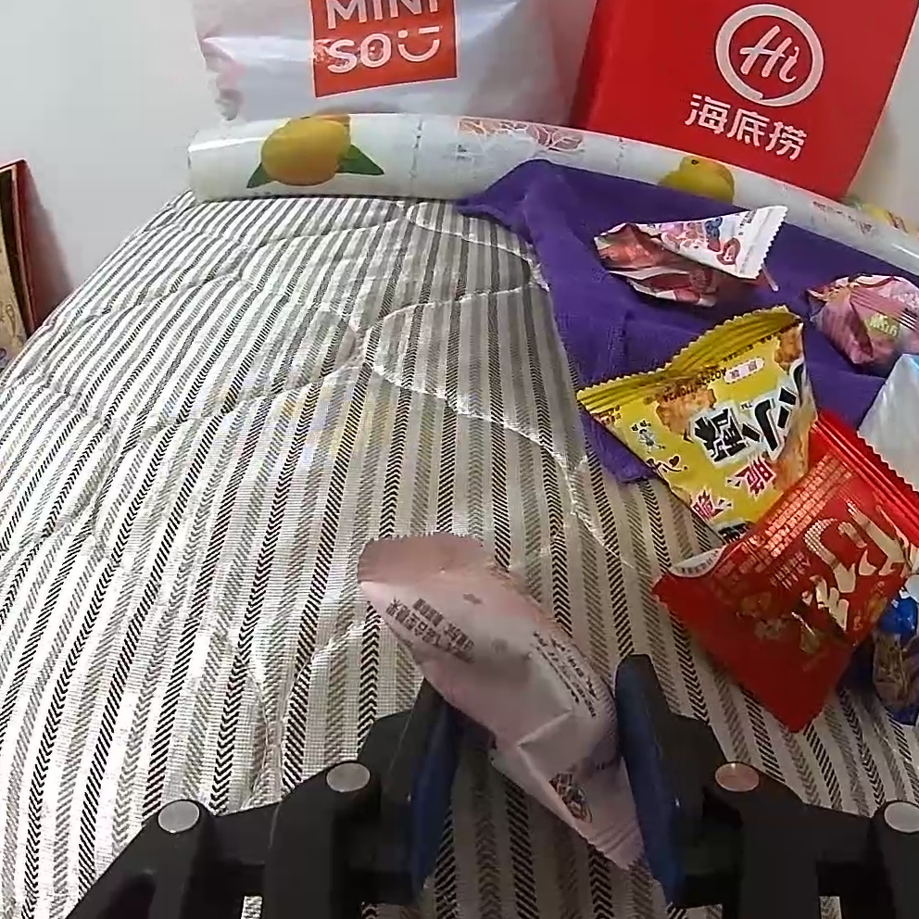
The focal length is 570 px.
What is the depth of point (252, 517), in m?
0.14
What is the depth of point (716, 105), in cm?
31.2
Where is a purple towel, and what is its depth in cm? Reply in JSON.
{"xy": [617, 332], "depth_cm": 16.4}
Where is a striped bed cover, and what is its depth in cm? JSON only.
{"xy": [122, 616], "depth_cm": 11.7}
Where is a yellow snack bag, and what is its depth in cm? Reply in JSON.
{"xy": [724, 420], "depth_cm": 14.7}
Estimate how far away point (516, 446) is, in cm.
18.2
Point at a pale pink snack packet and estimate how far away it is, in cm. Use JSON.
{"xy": [467, 624], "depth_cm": 9.6}
